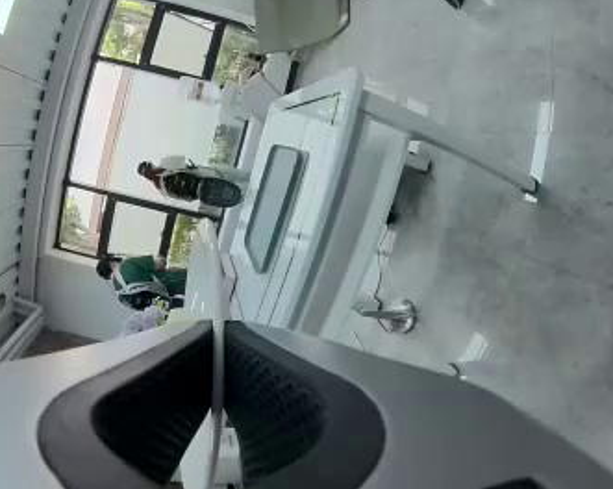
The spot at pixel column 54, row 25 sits 1.60 m from the camera.
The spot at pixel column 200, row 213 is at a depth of 3.50 m.
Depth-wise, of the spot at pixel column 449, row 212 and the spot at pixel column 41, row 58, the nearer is the spot at pixel column 449, row 212.
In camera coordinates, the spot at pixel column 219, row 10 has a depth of 2.61 m.
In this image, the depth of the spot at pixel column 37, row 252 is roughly 2.60 m.
